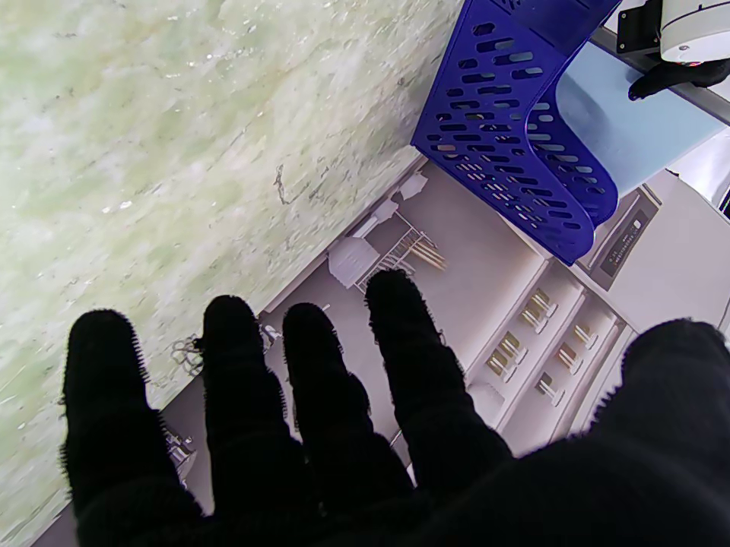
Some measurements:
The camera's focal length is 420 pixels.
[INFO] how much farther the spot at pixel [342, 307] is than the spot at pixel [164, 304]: 17.3 inches.
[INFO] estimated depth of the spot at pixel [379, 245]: 34.1 inches.
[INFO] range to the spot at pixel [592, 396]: 34.7 inches.
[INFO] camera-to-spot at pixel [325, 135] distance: 14.7 inches.
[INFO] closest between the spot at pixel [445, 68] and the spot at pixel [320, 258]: The spot at pixel [445, 68].
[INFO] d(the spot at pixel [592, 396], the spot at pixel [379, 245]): 22.0 inches.
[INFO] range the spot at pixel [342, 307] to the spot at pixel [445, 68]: 17.4 inches.
